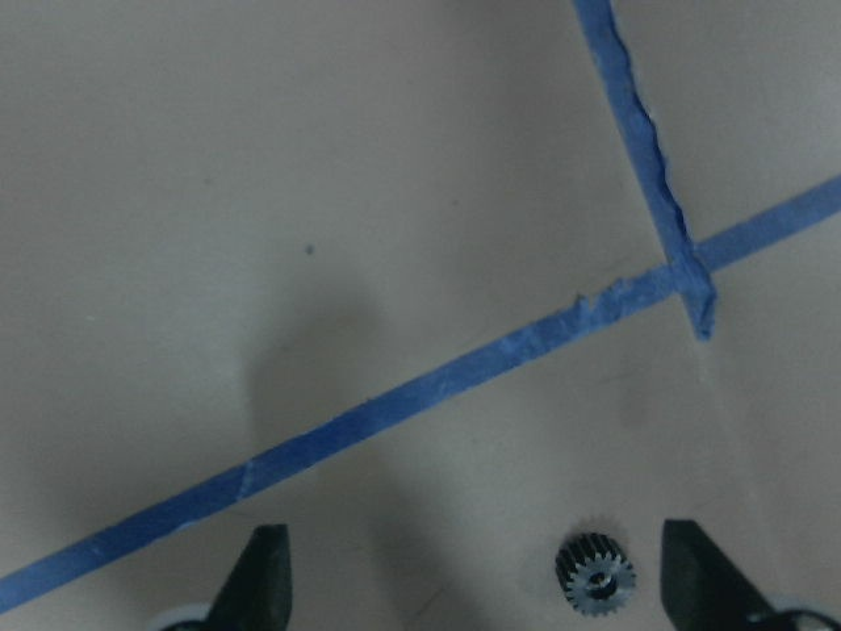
What distance along the pointing axis separates the jaws from the small dark toothed bearing gear near (x=597, y=577)?

About 2.0cm

So is the small dark toothed bearing gear near (x=597, y=577) left of the fingers, or right of them?

Right

How far up or down in the gripper frame must the TCP shift to be aligned with the small dark toothed bearing gear near (x=597, y=577)?

Down by 2.3cm

